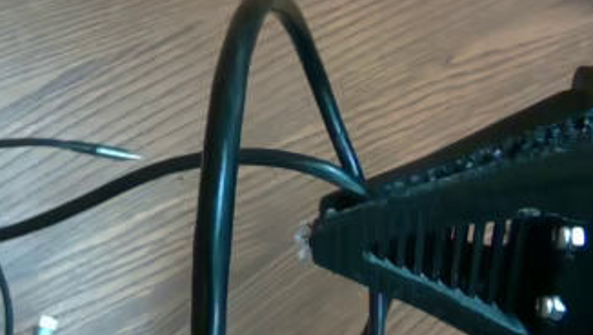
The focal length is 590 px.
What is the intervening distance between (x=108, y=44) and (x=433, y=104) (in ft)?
1.043

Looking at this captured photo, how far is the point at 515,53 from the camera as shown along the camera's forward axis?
26.84 inches

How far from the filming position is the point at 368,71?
57.2cm

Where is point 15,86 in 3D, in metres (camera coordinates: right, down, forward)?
(-0.201, -0.059, 0.406)

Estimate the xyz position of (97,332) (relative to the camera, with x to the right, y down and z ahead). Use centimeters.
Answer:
(-13.9, 11.5, 39.2)

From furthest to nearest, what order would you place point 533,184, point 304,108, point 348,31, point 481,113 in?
point 481,113
point 348,31
point 304,108
point 533,184

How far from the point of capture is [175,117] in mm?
463

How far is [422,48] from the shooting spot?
24.21 inches

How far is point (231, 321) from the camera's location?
44.5 cm

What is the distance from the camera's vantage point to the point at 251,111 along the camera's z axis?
0.498 m

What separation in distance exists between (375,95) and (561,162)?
1.404 ft

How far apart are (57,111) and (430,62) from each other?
367 mm

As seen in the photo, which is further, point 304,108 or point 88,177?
point 304,108

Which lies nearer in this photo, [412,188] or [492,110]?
[412,188]

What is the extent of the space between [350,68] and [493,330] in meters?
0.420

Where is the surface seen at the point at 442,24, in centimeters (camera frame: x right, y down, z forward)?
(14.5, -14.3, 63.7)

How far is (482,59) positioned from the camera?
654 mm

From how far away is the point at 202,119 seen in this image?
0.475m

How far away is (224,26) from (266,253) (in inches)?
7.62

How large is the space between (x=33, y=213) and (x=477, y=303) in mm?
322

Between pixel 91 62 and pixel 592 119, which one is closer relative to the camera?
pixel 592 119

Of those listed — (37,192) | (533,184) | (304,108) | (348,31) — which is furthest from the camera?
(348,31)

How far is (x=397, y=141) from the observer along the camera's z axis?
570 millimetres
